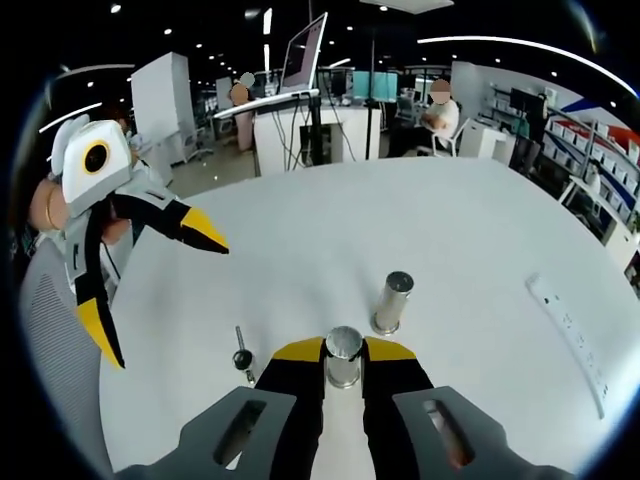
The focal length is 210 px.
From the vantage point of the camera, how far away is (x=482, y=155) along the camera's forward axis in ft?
7.963

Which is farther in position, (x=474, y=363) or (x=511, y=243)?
(x=511, y=243)

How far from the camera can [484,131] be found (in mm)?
2150

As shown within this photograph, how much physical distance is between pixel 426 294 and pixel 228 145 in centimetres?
488.9

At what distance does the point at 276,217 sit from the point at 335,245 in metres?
0.107

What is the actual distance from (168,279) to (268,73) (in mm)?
5046

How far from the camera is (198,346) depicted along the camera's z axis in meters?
0.153

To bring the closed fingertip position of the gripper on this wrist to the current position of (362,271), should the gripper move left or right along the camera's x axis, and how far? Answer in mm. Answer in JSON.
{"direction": "right", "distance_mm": 27}

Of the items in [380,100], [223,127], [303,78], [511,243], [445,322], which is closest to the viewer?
[445,322]

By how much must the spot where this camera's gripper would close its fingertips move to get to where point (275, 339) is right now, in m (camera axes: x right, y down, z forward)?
(-0.055, 0.021, 0.041)

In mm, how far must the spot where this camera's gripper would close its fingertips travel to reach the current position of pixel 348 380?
36

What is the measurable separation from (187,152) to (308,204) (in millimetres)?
4047

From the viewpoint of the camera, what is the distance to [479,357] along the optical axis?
0.140 metres

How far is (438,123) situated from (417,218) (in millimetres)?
2106

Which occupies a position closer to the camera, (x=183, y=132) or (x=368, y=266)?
(x=368, y=266)

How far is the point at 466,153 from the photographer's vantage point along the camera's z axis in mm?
2566

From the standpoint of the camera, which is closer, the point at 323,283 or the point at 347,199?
the point at 323,283

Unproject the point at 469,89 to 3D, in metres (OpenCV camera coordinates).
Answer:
(3.375, -3.861, 3.375)

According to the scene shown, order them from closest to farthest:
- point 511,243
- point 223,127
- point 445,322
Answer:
point 445,322
point 511,243
point 223,127

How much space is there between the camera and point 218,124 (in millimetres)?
3540

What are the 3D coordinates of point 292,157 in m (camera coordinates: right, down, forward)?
(-0.372, -0.786, 1.778)

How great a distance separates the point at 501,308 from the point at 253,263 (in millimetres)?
292

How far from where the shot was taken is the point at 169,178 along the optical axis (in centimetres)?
253.5

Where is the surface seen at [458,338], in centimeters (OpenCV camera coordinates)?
(11.6, 8.7, 15.8)

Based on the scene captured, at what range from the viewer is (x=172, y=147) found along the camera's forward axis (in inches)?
102.43

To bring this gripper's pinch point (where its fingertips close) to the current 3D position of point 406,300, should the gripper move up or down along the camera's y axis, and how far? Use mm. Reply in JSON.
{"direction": "up", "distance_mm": 23}

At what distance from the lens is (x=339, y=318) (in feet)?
0.602
